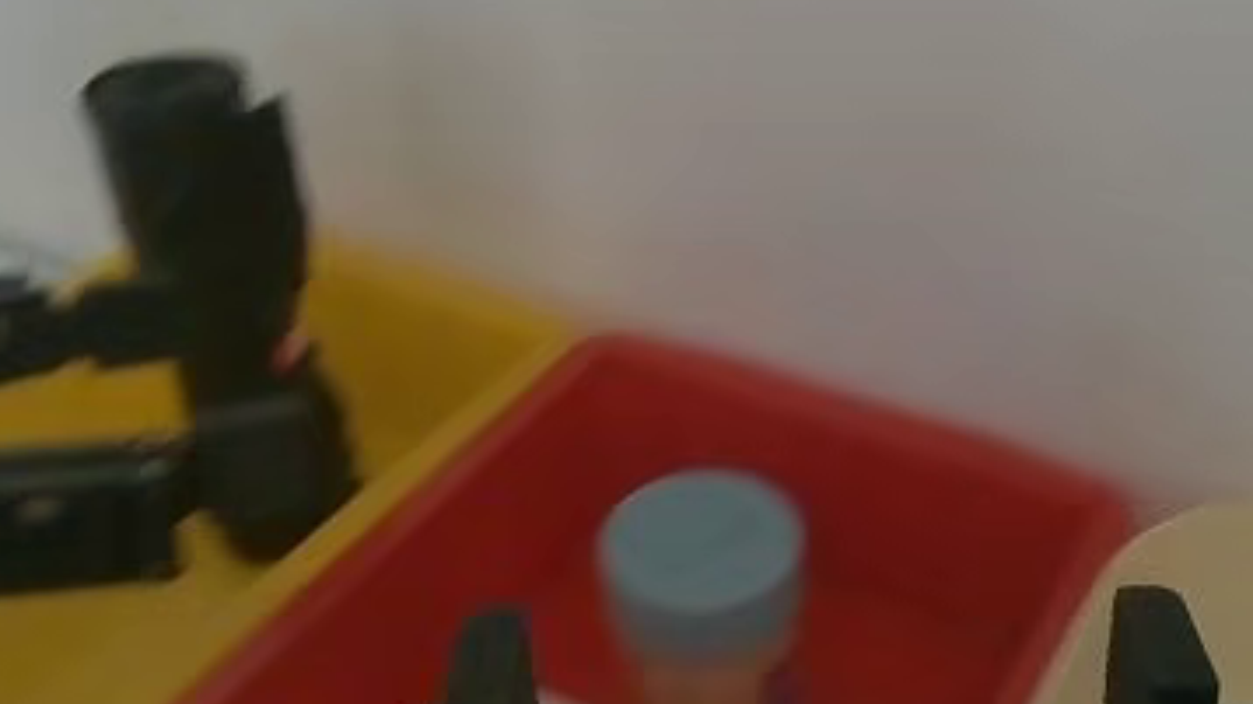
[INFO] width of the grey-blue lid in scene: 5.0 cm
